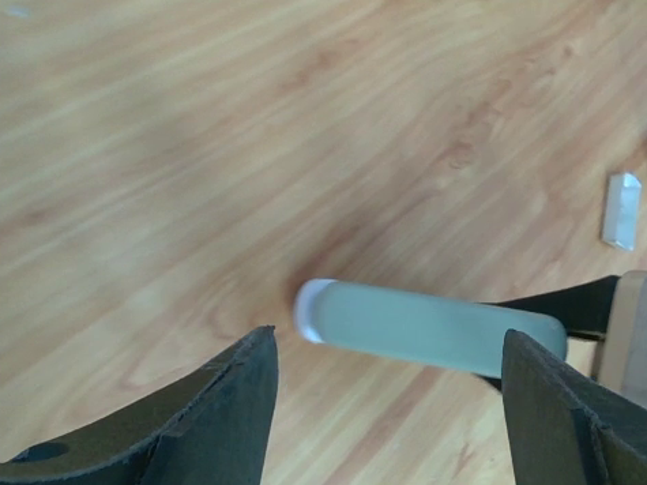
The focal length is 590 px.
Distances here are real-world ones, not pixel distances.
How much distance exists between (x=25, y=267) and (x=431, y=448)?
8.99 inches

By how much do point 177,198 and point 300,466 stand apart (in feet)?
0.443

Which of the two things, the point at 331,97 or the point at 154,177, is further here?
the point at 331,97

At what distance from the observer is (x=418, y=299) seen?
24.7cm

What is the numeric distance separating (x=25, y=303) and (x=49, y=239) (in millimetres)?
23

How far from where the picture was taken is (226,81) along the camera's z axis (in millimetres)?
253

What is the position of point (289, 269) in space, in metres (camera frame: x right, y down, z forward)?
(-0.015, 0.012, 0.271)

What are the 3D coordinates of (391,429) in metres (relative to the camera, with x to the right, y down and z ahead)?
(0.037, 0.101, 0.310)

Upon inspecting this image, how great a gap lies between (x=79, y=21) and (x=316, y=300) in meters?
0.135

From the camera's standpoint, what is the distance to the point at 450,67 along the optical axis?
13.26 inches

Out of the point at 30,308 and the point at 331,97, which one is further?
the point at 331,97

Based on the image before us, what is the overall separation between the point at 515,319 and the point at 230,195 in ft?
0.423

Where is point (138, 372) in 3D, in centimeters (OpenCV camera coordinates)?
(-6.9, 4.9, 23.0)

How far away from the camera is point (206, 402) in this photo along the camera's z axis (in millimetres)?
95

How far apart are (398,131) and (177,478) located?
25.7cm

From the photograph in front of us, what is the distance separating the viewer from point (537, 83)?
391 millimetres

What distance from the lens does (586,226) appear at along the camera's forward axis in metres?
0.433

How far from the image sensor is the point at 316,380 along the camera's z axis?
279mm

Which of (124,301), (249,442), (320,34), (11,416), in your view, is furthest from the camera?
(320,34)

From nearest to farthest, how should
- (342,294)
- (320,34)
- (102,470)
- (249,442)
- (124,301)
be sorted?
(102,470) → (249,442) → (124,301) → (342,294) → (320,34)

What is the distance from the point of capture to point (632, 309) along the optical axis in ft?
0.520

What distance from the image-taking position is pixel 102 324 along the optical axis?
222 mm

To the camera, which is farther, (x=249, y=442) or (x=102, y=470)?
(x=249, y=442)
